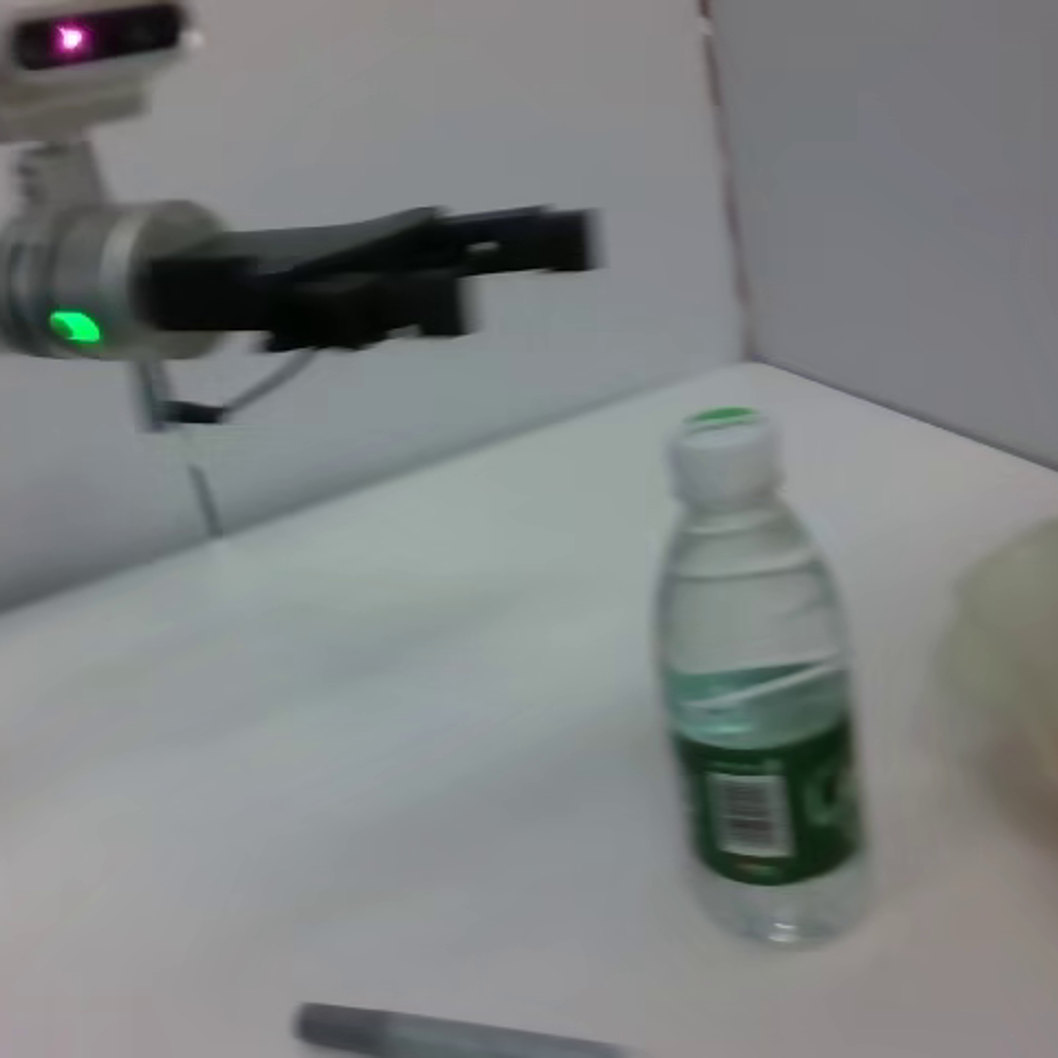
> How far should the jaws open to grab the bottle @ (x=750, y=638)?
about 5.4 centimetres
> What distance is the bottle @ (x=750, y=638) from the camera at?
about 39.9 centimetres
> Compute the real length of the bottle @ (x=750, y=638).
about 17.7 centimetres
